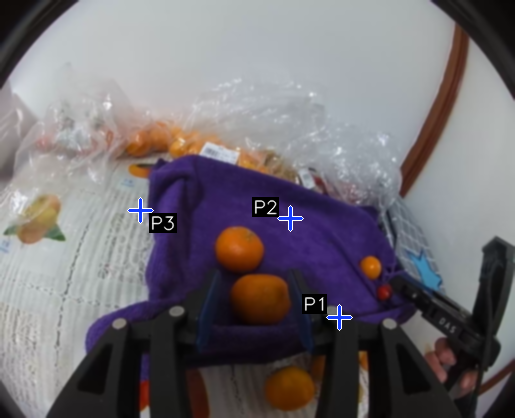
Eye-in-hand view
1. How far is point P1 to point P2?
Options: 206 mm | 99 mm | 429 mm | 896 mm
206 mm
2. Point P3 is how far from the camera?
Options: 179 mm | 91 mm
179 mm
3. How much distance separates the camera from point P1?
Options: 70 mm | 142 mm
70 mm
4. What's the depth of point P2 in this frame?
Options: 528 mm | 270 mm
270 mm
